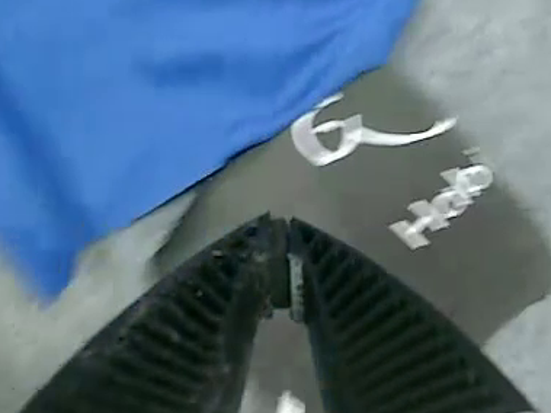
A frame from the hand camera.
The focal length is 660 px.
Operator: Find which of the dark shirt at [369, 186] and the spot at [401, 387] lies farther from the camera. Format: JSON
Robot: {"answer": "dark shirt at [369, 186]"}
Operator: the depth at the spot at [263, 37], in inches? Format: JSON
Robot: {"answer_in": 10.7}
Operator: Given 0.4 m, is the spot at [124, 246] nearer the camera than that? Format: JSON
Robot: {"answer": true}
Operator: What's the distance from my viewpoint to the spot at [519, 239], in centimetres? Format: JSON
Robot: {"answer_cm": 32.3}
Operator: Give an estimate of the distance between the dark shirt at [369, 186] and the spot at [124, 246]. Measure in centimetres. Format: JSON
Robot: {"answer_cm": 11.0}
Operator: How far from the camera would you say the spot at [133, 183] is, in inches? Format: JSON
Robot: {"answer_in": 11.1}
